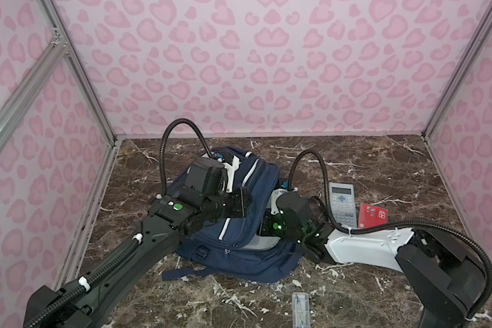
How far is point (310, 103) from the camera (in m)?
1.170
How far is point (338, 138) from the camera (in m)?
1.227
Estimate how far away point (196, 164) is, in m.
0.614
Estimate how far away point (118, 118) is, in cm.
121.1
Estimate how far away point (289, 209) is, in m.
0.703
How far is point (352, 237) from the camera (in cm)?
61.8
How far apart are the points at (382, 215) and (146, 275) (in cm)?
70.2
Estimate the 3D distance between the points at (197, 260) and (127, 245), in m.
0.410
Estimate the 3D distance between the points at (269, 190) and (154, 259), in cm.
33.6
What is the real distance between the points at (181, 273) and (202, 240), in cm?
11.5
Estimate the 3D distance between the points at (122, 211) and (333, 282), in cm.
65.9
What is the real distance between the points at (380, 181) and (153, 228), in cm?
81.0
